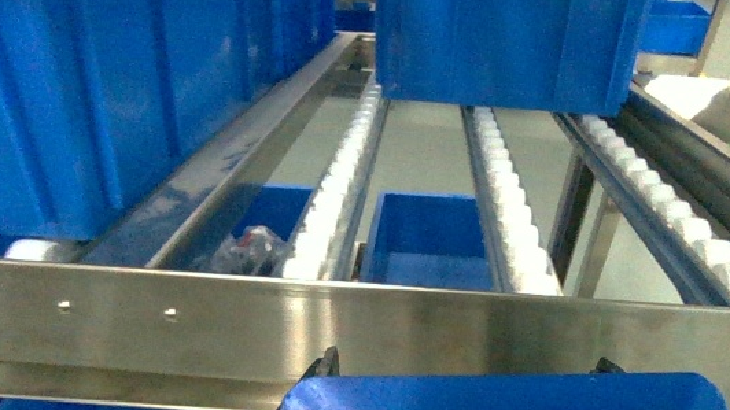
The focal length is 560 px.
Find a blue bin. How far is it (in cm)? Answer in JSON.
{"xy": [520, 13], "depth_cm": 66.0}
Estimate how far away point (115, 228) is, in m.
0.328
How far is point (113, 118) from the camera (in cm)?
34.4
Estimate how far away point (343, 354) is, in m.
0.296
